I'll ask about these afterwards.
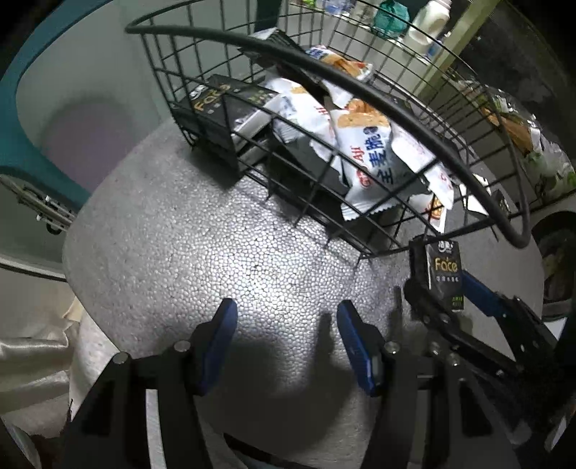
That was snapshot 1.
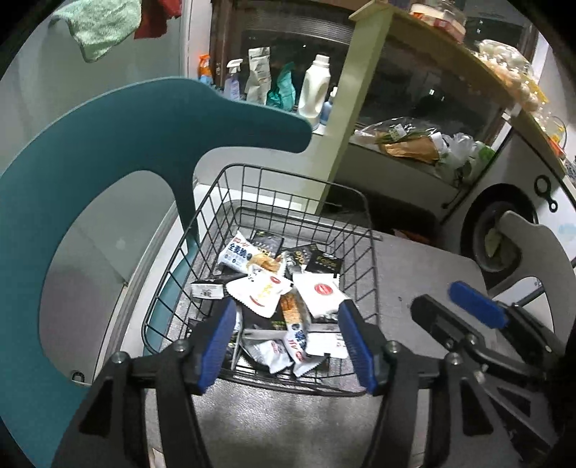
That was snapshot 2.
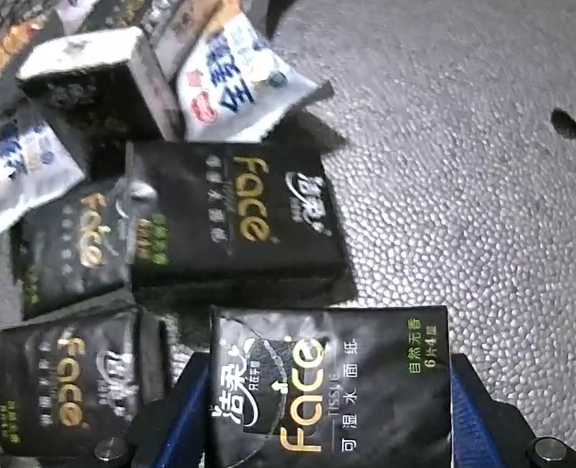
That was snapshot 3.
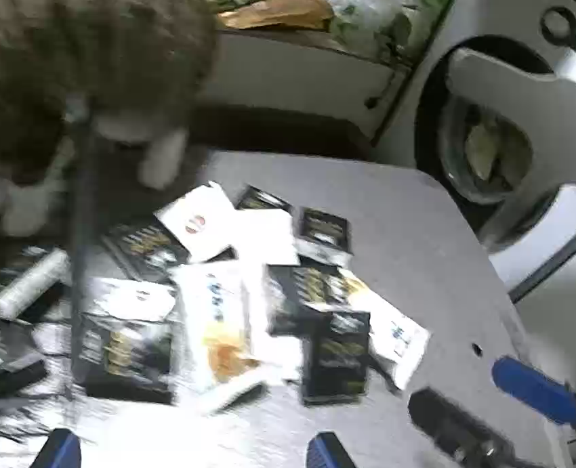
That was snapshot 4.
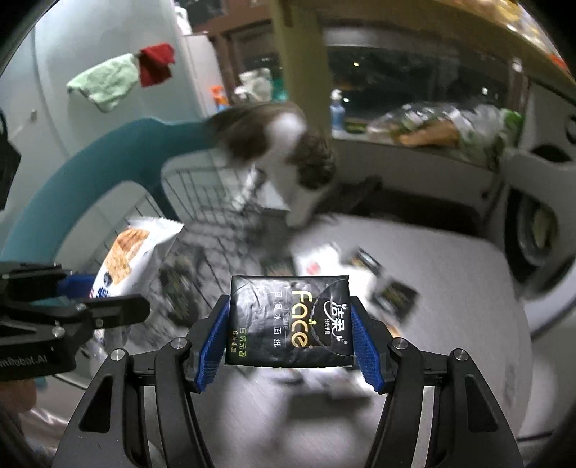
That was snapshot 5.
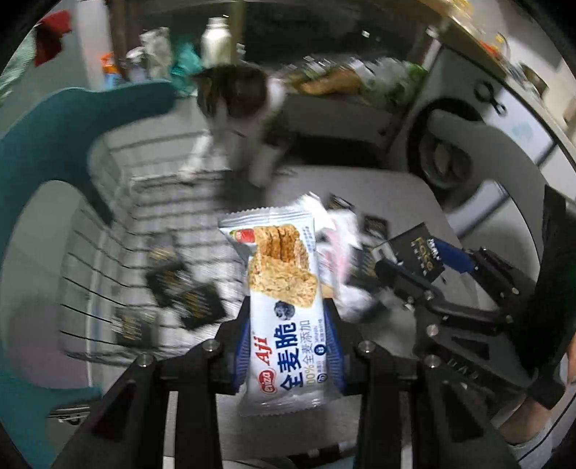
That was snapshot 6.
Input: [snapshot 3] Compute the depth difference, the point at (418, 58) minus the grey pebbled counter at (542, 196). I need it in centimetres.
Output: 3 cm.
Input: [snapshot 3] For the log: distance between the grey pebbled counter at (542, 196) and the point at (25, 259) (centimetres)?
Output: 19 cm.
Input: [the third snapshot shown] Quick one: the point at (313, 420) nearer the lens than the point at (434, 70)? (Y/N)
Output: Y.
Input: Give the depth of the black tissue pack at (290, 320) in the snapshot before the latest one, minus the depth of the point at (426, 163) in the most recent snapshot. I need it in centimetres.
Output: -68 cm.
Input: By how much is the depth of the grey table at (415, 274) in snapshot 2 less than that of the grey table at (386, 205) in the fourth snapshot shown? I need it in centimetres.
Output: 10 cm.
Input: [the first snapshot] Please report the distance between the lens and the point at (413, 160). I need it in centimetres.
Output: 9 cm.
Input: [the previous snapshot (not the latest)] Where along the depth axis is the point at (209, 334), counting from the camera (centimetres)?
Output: 8 cm.
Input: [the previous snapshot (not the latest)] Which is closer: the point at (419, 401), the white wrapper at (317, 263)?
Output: The point at (419, 401).
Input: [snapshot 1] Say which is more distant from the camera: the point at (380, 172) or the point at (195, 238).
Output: The point at (195, 238).
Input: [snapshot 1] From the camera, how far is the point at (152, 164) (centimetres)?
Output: 15 cm.
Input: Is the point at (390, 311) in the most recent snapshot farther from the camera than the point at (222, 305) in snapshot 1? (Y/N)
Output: Y.
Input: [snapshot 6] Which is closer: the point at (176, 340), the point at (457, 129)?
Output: The point at (176, 340).
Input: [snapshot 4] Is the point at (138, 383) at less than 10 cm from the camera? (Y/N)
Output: N.
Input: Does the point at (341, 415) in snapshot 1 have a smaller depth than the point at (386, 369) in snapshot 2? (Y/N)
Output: N.
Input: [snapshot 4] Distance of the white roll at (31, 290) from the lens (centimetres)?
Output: 22 cm.
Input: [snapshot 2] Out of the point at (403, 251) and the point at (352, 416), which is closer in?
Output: The point at (352, 416).
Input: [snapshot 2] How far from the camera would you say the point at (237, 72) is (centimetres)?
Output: 71 cm.
